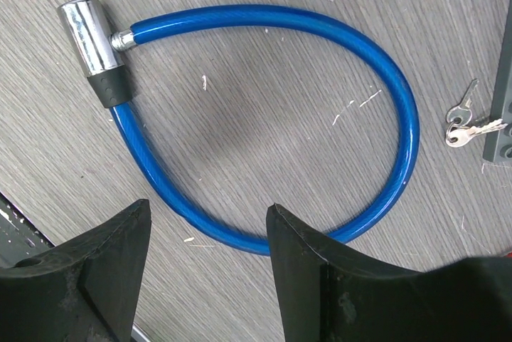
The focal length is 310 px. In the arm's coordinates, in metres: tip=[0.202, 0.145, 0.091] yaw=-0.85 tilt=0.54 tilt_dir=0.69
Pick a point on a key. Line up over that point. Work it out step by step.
Key: at (458, 114)
Going straight down, the gripper lands at: (208, 157)
Error right in the picture ≈ 0.176 m
Error up in the picture ≈ 0.032 m
Picture right, in the arm's axes = (cos(yaw), sin(yaw)) = (cos(-0.85), sin(-0.85)) = (0.660, -0.751)
Picture up, in the arm's axes = (-sin(yaw), cos(yaw)) = (0.751, 0.660)
Move = error right × picture right + error up × picture up = 0.176 × (0.660, -0.751) + 0.032 × (0.751, 0.660) = (0.140, -0.111) m
New position = tip + move = (0.202, 0.145) + (0.140, -0.111) = (0.342, 0.034) m
Distance to move = √(0.140² + (-0.111)²) = 0.179 m
Lined up to begin with (within 0.02 m)? 0.179 ≥ 0.02, so no
